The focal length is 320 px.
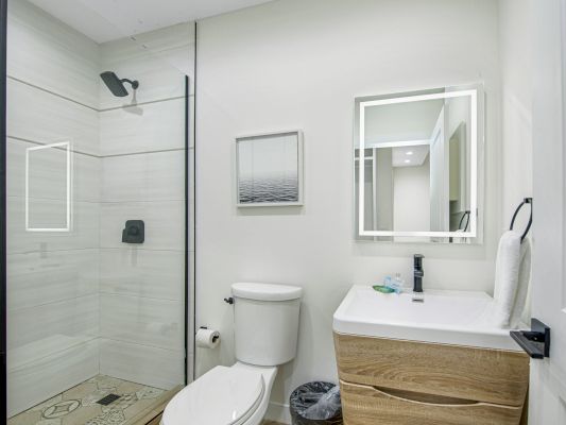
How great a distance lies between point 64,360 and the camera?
1.64 meters

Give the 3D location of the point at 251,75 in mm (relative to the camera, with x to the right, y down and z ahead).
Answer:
(-190, -814, 1911)

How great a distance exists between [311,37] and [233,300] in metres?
1.53

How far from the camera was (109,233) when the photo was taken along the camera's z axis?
1.80m

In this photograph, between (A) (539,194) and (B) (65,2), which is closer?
(A) (539,194)

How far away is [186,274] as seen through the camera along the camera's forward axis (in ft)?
6.65

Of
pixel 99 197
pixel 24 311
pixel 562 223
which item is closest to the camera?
pixel 562 223

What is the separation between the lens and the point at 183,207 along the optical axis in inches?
79.9

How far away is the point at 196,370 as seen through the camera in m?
2.03

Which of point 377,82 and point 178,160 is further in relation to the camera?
point 178,160

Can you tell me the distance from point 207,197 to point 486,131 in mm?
1541

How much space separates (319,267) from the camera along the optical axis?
174 cm

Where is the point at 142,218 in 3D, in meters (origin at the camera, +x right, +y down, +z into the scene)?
(-0.84, 0.03, 1.92)

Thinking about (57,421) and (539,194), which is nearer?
(539,194)

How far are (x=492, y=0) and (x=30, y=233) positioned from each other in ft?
7.75

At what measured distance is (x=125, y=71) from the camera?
72.5 inches

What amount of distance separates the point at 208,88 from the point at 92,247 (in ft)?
3.78

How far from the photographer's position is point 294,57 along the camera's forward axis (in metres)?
1.81

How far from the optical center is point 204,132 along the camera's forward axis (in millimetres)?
2026

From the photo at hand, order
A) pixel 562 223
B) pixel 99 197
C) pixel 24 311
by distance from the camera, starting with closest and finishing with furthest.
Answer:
1. pixel 562 223
2. pixel 24 311
3. pixel 99 197

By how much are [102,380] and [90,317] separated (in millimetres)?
367

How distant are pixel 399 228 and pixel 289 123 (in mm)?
832

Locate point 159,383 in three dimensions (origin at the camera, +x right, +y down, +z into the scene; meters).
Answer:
(-0.75, 1.04, 1.95)
